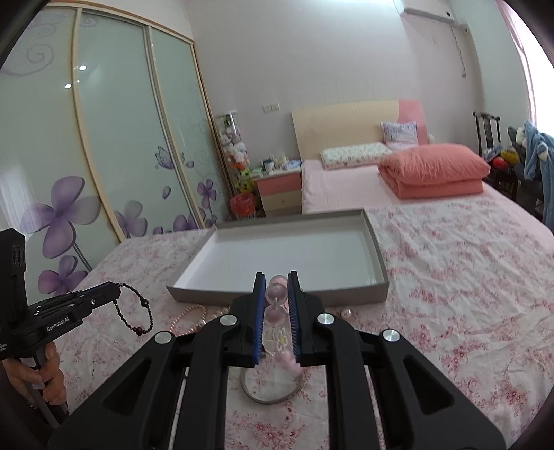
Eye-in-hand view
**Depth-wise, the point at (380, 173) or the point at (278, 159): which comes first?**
the point at (380, 173)

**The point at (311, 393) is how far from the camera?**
0.15m

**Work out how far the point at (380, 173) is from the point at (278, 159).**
1.07m

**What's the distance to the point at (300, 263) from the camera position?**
0.34m

